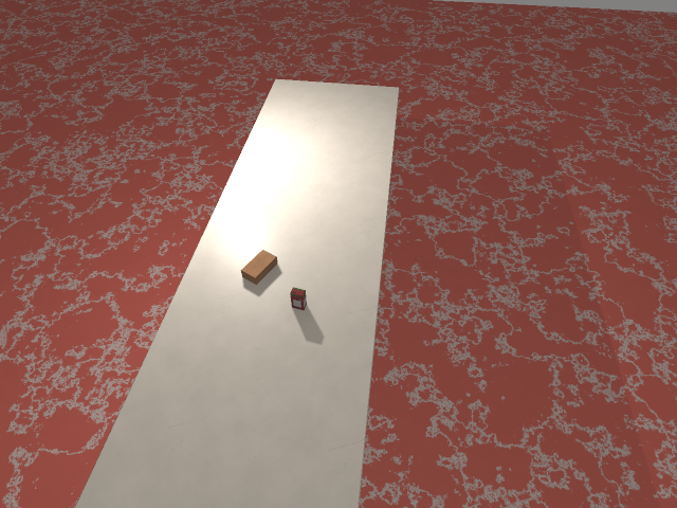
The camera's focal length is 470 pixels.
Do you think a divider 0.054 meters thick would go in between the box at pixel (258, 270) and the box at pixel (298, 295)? Yes.
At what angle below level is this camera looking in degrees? 48
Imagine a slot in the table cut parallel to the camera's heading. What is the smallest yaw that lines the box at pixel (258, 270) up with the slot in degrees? 34
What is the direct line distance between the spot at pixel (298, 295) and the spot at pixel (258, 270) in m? 0.155
